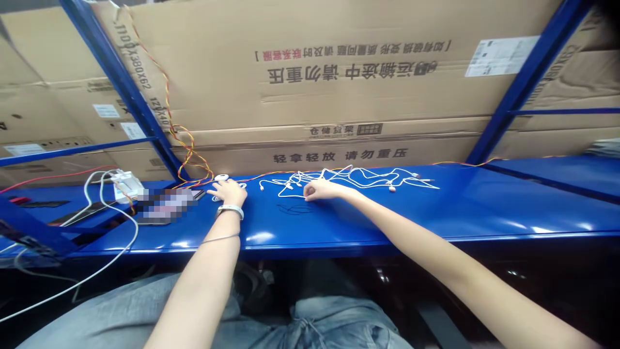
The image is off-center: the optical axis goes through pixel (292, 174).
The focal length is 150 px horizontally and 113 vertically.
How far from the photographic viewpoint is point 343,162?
23.27 inches

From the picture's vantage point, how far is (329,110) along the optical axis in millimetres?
463

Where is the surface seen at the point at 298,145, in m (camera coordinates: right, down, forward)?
(0.021, -0.133, 0.533)

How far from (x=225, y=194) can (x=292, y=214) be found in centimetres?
18.9

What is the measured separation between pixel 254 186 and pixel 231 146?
0.208 meters

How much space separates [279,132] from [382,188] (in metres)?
0.386

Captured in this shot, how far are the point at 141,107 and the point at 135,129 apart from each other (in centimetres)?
12.0

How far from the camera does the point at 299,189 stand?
1.570 ft

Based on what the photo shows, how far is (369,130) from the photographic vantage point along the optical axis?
0.503 meters

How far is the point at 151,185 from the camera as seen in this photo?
63.1 centimetres

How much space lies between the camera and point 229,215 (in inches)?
12.33

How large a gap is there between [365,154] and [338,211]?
0.343m

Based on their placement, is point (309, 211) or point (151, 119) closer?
point (309, 211)

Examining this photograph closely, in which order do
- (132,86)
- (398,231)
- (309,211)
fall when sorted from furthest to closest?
(132,86), (309,211), (398,231)

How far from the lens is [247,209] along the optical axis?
407 mm

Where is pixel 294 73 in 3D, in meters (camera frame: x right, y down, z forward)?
(0.006, -0.357, 0.410)

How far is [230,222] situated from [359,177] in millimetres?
429

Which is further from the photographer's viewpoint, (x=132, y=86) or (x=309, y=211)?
(x=132, y=86)

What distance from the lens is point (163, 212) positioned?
0.408m

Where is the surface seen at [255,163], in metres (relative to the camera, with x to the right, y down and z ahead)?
(-0.144, -0.056, 0.595)

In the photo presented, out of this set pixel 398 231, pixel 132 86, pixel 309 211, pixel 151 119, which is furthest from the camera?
pixel 151 119

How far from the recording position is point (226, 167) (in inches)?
24.59

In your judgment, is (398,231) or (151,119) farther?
(151,119)
